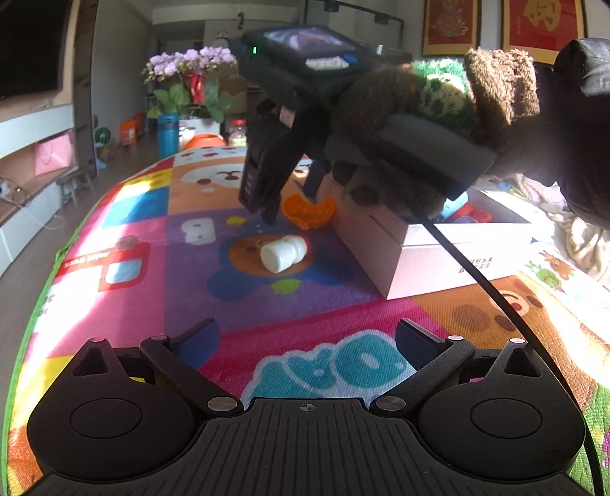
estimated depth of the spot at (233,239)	12 inches.
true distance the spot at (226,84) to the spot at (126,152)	68 inches.
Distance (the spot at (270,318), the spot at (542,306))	11 inches.
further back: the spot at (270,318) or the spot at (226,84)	The spot at (226,84).
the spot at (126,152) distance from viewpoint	116 inches.
